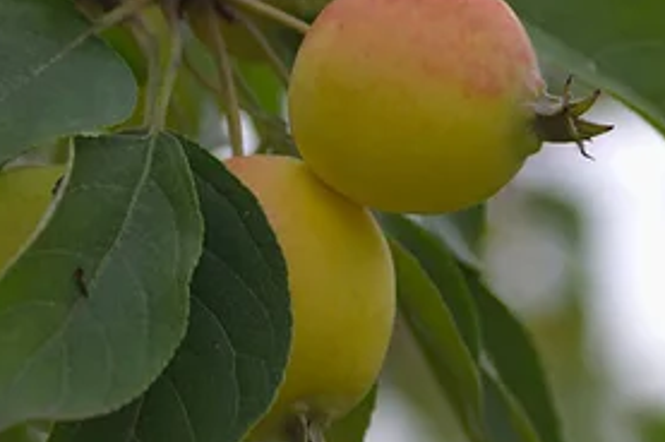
<question>Give the depth of the apple stem at (226, 82) relative to the camera. Answer in cm.</question>
<answer>40.9</answer>
<question>Estimate how far from the lens the green leaf at (193, 383) is. Answer in cm.</question>
<answer>36.4</answer>
<question>How far off is the ripening apple at (322, 301) from whoever took this picture (cm)?</question>
<answer>36.8</answer>
